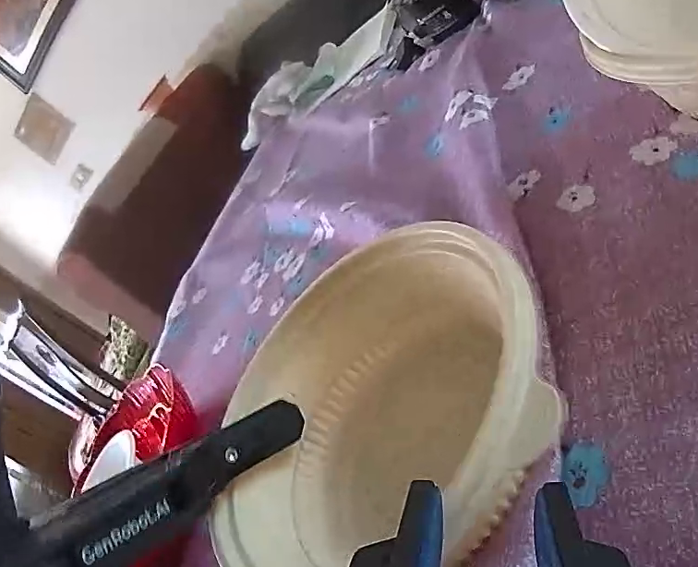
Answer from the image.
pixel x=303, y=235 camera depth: 0.458 m
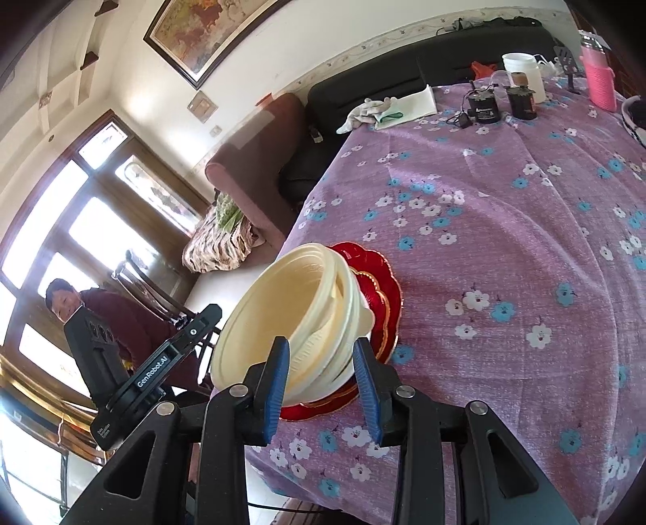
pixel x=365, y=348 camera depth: 0.105 m
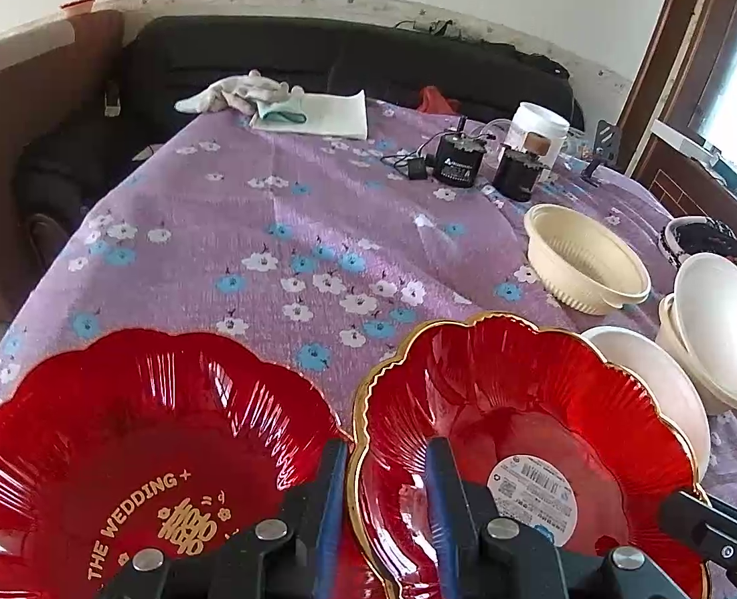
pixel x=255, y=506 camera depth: 0.180 m
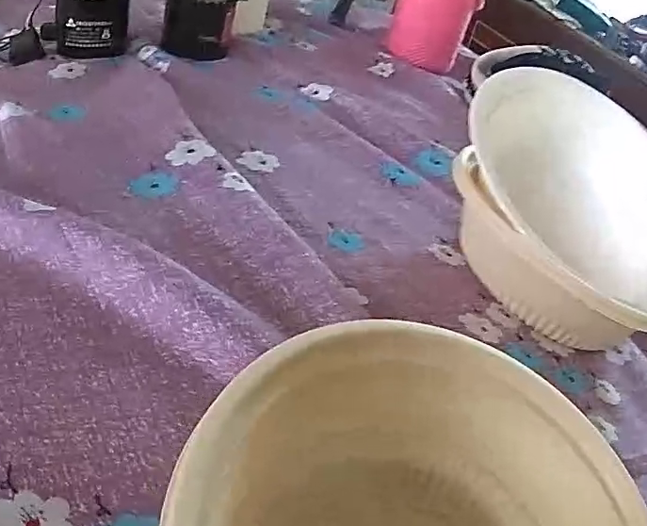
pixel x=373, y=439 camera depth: 0.161 m
